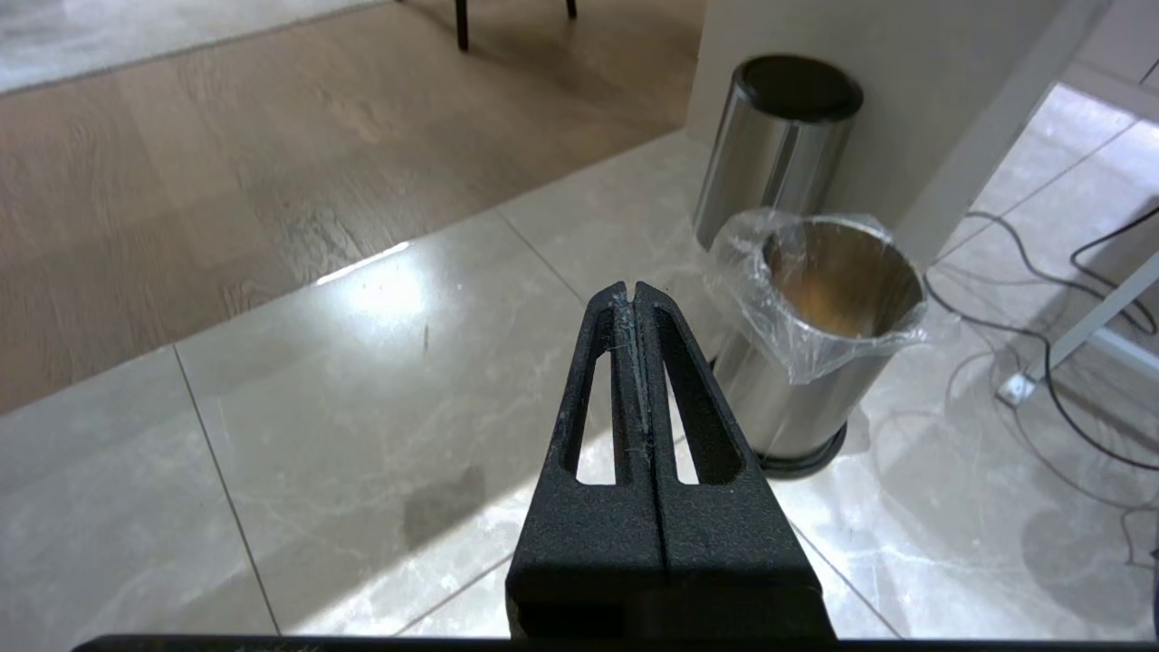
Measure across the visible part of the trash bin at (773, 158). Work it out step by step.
True span ≈ 19.7 cm
Edges: (715, 142), (832, 175)
Apparent span = √((832 - 715)² + (175 - 142)²) = 122 px
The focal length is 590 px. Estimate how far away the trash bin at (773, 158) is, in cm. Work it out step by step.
Distance from the camera = focal length · true span / apparent span = 590 · 19.7 / 122 = 95.3 cm
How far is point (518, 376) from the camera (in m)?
0.943
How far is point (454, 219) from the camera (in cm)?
117.8
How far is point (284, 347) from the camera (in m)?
0.957
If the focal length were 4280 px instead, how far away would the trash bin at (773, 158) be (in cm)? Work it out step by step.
Distance from the camera = focal length · true span / apparent span = 4280 · 19.7 / 122 = 691.1 cm
